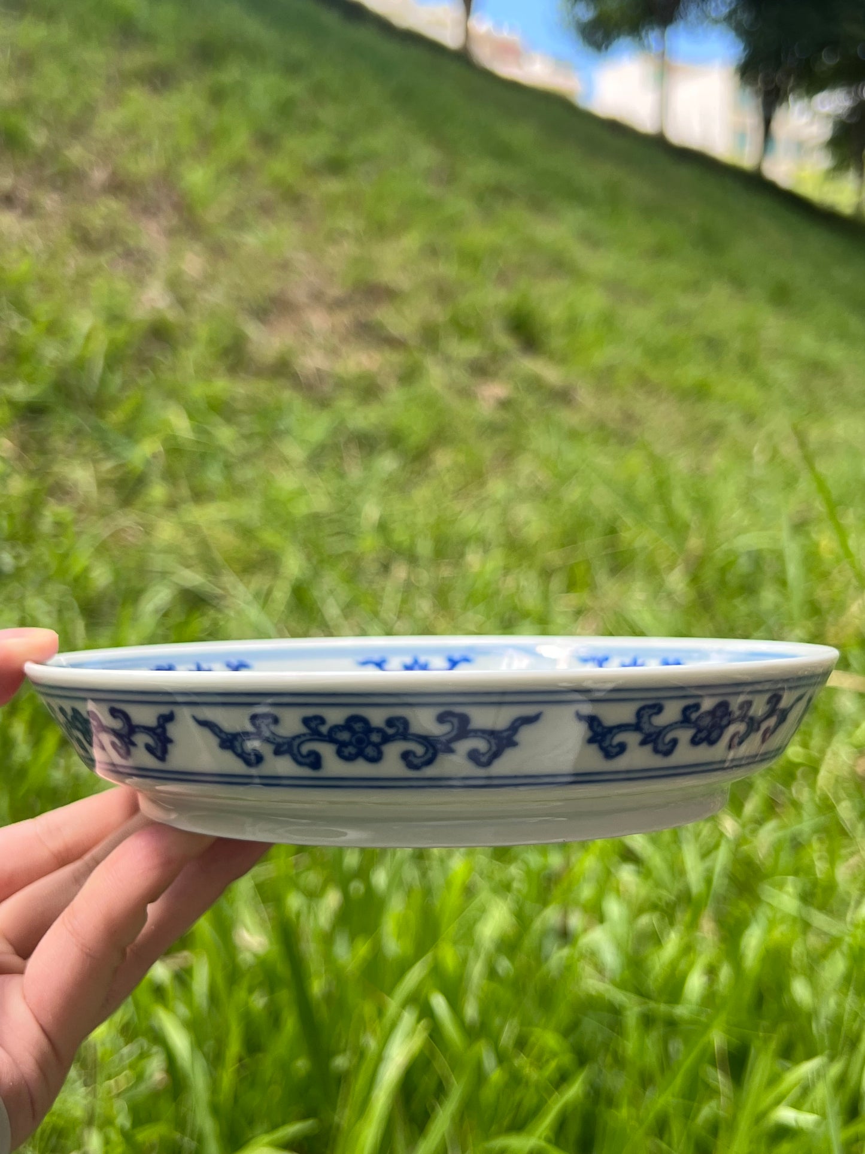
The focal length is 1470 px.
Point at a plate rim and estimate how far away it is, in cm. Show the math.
Pixel: (440, 680)
Edges: (24, 668), (837, 657)
Size in pixels = sqrt((837 - 24)**2 + (668 - 657)**2) = 813 px
Physical size ~ 18.2 cm
Distance = focal length * physical size / size in pixels = 1470 * 18.2 / 813 = 32.9 cm
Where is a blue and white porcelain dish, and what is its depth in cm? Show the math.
Pixel: (430, 734)
Edges: (67, 734), (800, 723)
Size in pixels = sqrt((800 - 67)**2 + (734 - 723)**2) = 733 px
Physical size ~ 17.0 cm
Distance = focal length * physical size / size in pixels = 1470 * 17.0 / 733 = 34.1 cm
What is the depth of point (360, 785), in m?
0.33
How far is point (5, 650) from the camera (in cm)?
40.4
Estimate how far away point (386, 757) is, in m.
0.33
